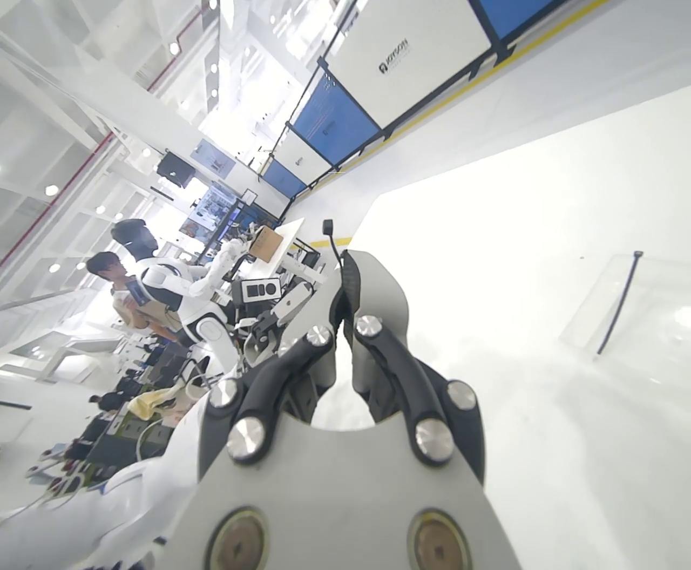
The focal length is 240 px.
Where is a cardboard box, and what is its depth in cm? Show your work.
Pixel: (267, 240)
Edges: (257, 257), (273, 231)
Size in the image = √((273 − 257)² + (257 − 231)²) = 31 px
Real size ≈ 22.1 cm
Distance from the camera = focal length × real size / size in the image = 240 × 22.1 / 31 = 171.1 cm
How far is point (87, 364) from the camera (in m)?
3.887
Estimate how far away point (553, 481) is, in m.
0.196
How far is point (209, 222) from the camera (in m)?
4.827
